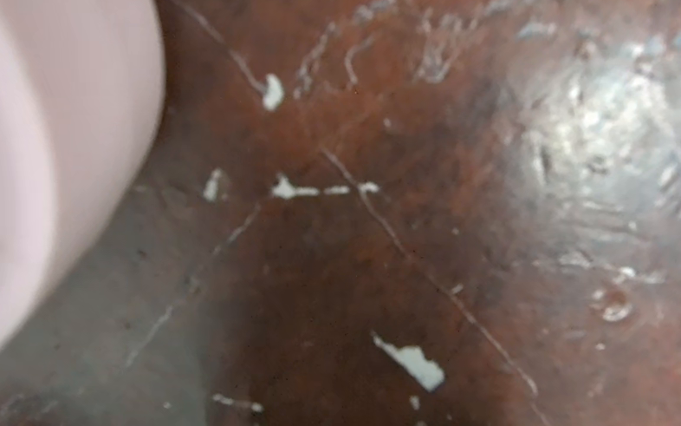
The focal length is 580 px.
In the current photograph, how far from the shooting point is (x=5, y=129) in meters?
0.04

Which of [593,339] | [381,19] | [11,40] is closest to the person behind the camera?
[11,40]

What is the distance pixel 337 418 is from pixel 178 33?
6.0 centimetres

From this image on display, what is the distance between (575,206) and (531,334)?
0.068ft

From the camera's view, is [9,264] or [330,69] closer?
[9,264]

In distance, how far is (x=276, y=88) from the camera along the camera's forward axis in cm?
7.0

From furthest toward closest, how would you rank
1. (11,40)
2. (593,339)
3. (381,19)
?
1. (593,339)
2. (381,19)
3. (11,40)

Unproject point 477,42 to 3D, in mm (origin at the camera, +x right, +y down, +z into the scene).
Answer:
(16, -18, 67)

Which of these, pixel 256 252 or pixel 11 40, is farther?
pixel 256 252

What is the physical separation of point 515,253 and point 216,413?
0.05 metres

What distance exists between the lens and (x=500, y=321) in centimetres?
8.5

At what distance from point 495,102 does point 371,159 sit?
0.02 meters

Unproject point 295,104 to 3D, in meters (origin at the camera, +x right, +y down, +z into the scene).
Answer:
(-0.005, -0.012, 0.071)

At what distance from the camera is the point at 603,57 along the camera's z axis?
2.62 inches

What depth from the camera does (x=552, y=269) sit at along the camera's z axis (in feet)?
0.26

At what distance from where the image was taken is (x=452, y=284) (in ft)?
0.27

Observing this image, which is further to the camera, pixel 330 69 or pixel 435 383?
pixel 435 383

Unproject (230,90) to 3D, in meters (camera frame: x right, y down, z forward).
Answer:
(-0.013, -0.014, 0.071)

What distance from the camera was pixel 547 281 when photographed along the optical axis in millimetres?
82

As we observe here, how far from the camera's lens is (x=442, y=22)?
6.6cm

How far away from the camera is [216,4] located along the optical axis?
6.6cm

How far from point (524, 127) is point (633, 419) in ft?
0.17
